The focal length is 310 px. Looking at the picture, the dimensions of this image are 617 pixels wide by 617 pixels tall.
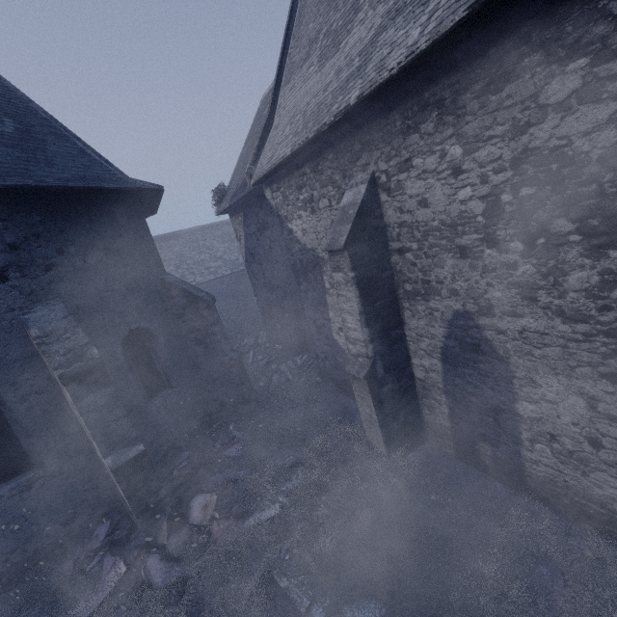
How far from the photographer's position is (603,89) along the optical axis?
2.88 m

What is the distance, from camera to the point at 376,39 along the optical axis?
484 centimetres

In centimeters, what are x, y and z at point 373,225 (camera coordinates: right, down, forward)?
(119, -153, 564)

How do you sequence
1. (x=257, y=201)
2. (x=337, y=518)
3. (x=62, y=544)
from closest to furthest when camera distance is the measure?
(x=337, y=518)
(x=62, y=544)
(x=257, y=201)

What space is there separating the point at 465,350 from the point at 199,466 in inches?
258

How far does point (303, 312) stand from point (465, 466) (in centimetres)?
602

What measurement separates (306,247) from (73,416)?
21.2 ft

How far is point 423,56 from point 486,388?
490 cm

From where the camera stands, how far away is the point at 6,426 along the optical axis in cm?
582

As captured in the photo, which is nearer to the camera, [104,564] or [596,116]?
[596,116]

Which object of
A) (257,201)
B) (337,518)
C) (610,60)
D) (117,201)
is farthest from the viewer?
(257,201)

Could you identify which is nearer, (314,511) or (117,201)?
(314,511)

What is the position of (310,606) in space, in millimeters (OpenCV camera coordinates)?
(36, 4417, 4566)

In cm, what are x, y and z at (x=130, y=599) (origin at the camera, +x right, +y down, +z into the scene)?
(-288, 471, 500)

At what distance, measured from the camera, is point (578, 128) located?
311 centimetres

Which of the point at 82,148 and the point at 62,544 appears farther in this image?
the point at 82,148

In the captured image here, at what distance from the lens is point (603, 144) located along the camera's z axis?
300cm

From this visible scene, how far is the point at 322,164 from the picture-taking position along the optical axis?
6.69 meters

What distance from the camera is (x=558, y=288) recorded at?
12.3ft

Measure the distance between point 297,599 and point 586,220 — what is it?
20.4 feet

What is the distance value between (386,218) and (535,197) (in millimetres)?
2436

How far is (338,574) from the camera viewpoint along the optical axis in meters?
4.81

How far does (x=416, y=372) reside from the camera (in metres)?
6.47
